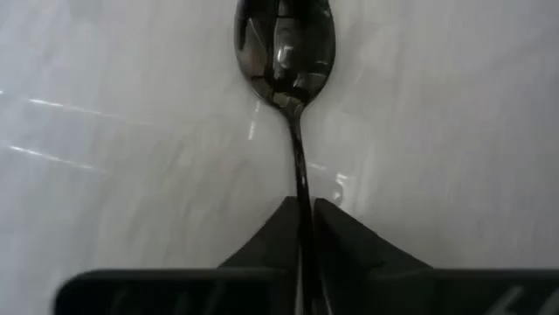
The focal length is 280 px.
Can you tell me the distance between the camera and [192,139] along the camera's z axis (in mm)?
79

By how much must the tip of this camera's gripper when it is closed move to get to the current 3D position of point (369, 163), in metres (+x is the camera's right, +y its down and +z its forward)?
(0.017, -0.018, -0.022)

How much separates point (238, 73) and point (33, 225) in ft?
0.231

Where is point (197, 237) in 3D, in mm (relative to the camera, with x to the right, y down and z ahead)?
(-23, 21, 78)

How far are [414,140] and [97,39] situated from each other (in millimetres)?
99

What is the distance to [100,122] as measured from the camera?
79 mm

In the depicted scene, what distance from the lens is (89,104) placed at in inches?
3.11

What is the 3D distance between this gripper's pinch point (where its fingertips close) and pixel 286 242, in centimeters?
4.1

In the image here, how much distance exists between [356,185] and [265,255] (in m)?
0.037

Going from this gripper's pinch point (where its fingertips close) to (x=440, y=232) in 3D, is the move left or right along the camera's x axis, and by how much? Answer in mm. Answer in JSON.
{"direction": "right", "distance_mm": 41}

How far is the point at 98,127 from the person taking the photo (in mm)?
79

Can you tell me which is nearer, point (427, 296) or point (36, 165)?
point (427, 296)

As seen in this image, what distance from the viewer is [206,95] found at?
0.081 m

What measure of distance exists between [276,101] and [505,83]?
7.8 cm

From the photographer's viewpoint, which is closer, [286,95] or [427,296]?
[427,296]

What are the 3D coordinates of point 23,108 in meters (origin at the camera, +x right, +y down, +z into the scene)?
(-0.071, -0.014, 0.077)

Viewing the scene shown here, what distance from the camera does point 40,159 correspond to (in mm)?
77

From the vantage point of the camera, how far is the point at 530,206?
0.308 ft

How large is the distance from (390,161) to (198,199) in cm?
5.9

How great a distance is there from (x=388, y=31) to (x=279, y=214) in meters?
0.068

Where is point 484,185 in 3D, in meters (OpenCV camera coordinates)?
(0.067, 0.008, 0.092)

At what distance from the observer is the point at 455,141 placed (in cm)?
9.1

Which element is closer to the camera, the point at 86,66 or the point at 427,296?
the point at 427,296

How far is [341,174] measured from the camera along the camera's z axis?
0.275 ft
